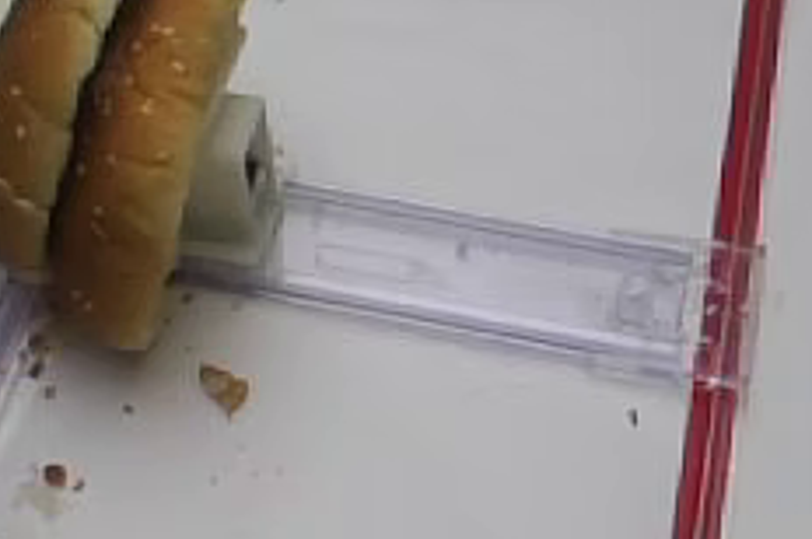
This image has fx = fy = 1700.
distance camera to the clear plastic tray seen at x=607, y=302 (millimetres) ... 402
